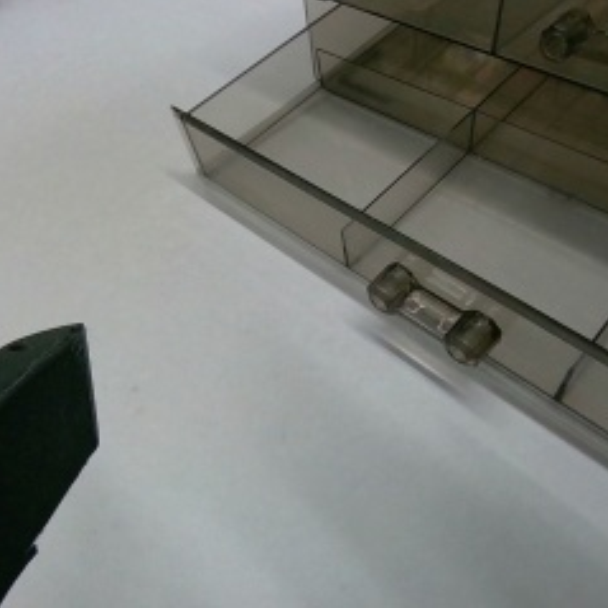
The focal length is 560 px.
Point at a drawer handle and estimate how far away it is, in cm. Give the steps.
Pixel: (469, 331)
Edge pixels: (377, 276), (490, 350)
Span in pixels = √((490 - 377)² + (350 - 276)²) = 135 px
Physical span ≈ 3.5 cm
Distance = focal length × physical span / span in pixels = 560 × 3.5 / 135 = 14.5 cm
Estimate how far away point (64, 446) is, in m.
0.076
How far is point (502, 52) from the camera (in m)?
0.166
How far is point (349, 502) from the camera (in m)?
0.132
